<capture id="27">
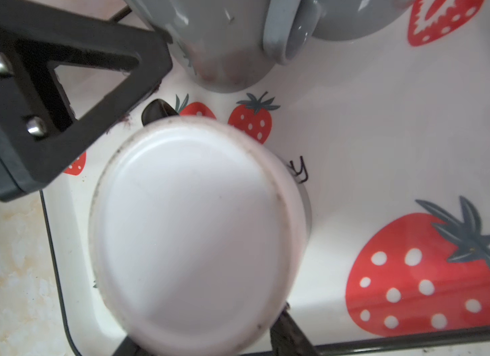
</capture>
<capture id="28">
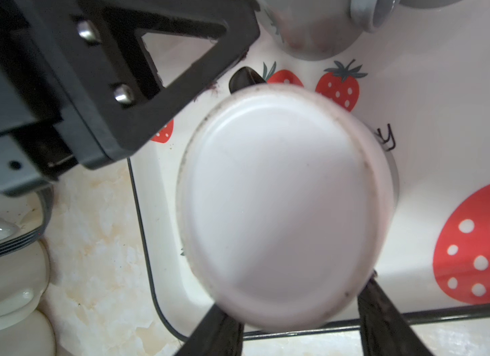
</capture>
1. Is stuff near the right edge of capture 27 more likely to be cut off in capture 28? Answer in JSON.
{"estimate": "yes"}
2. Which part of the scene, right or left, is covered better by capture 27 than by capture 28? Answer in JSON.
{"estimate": "right"}
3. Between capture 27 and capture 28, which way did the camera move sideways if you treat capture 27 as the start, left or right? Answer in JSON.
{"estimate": "left"}
